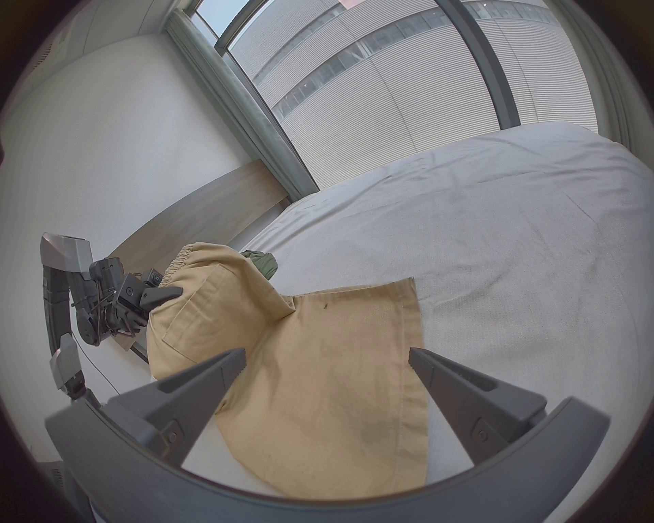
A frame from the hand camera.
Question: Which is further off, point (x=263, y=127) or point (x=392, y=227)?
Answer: point (x=263, y=127)

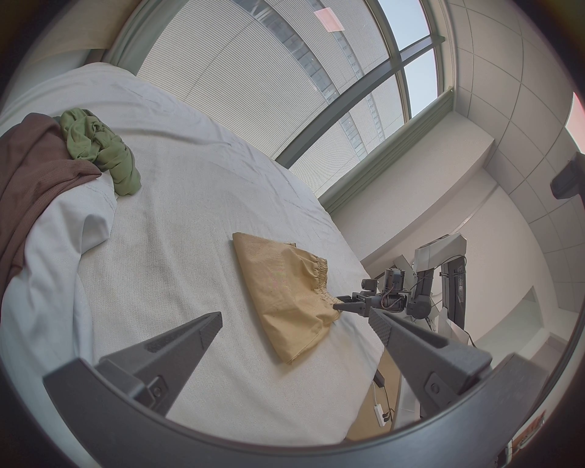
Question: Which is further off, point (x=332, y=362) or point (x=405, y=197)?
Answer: point (x=405, y=197)

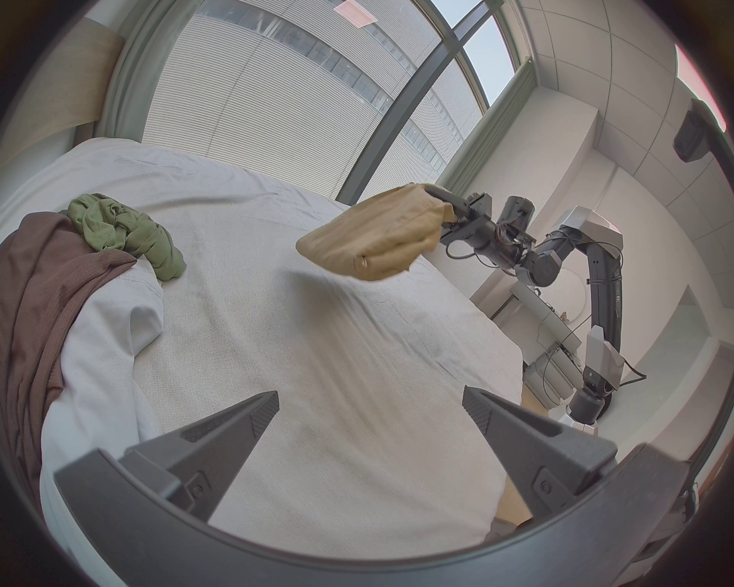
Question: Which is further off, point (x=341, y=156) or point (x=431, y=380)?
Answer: point (x=341, y=156)

